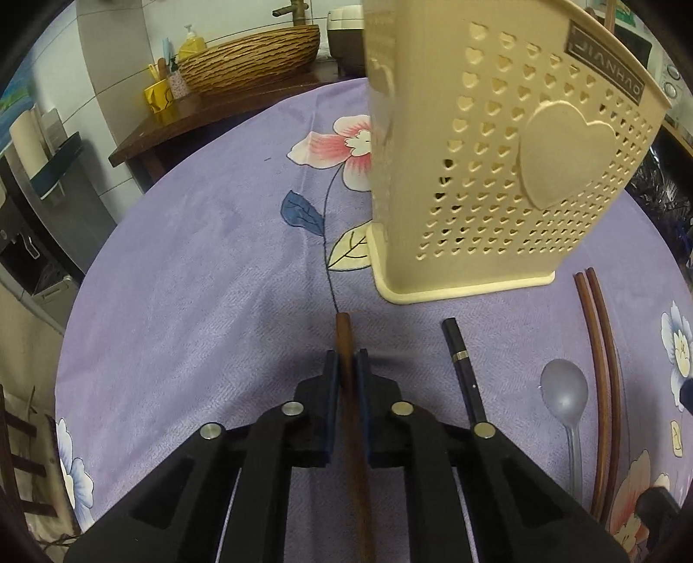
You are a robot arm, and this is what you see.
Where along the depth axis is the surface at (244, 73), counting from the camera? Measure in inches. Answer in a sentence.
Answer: The range from the camera to the surface at (244, 73) is 15.9 inches.
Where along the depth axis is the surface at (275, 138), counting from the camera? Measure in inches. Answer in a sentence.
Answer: The range from the camera to the surface at (275, 138) is 9.9 inches.
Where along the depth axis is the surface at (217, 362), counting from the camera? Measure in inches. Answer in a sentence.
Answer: The range from the camera to the surface at (217, 362) is 5.1 inches.
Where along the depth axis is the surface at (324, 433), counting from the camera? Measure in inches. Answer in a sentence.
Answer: The range from the camera to the surface at (324, 433) is 2.7 inches.
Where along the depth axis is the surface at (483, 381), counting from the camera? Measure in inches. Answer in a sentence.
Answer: The range from the camera to the surface at (483, 381) is 4.7 inches.
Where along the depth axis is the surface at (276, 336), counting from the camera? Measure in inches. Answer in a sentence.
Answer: The range from the camera to the surface at (276, 336) is 5.3 inches.
